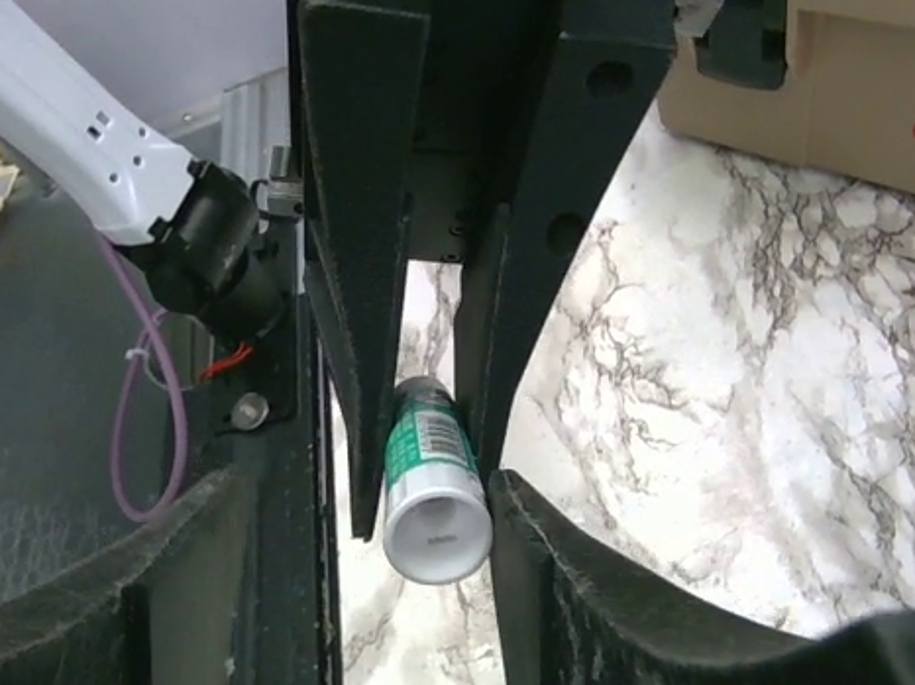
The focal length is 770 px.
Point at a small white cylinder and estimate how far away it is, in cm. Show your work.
Pixel: (438, 526)
Edges: (385, 480), (480, 480)
Span in pixels = 480 - 385 = 95 px
Actual span ≈ 1.8 cm
Depth = focal length * actual span / span in pixels = 770 * 1.8 / 95 = 14.6 cm
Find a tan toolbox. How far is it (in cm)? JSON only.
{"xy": [896, 95], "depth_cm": 39.7}
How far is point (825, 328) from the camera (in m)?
0.447
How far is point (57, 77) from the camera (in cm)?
41.6
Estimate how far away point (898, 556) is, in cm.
38.2
